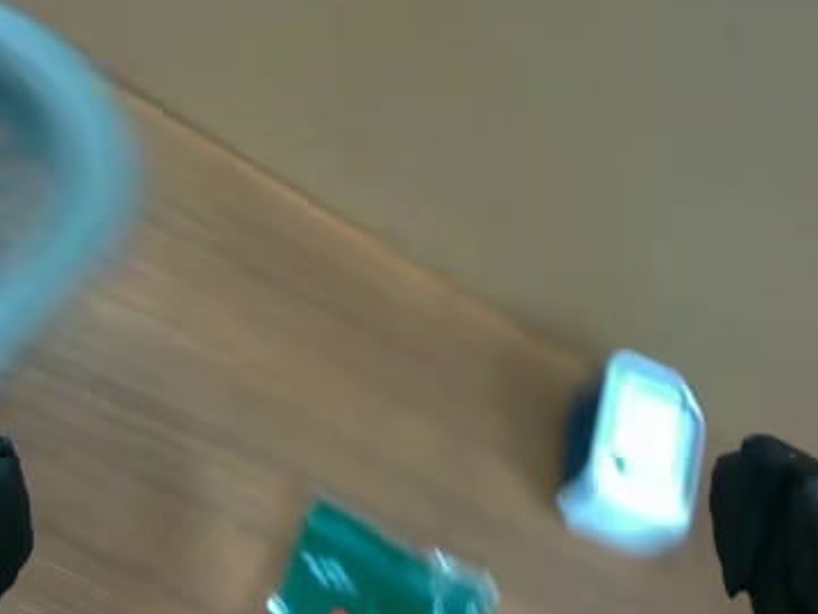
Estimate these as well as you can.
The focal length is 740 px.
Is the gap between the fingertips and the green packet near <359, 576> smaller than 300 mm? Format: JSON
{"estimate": false}
